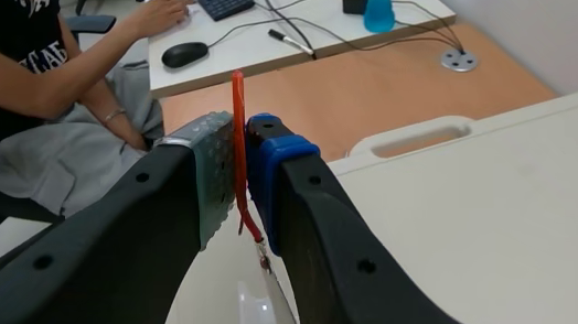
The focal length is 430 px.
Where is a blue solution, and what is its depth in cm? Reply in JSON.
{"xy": [381, 11], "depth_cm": 92.3}
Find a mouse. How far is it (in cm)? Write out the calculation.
Pixel: (182, 55)
Opposite edges: (164, 61), (207, 47)
Apparent size = √((207 - 164)² + (61 - 47)²) = 45 px
True size ≈ 10.0 cm
Distance from the camera = focal length · true size / apparent size = 430 · 10.0 / 45 = 95.6 cm
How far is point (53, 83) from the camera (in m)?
0.94
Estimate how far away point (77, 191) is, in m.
0.99
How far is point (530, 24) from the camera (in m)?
0.78
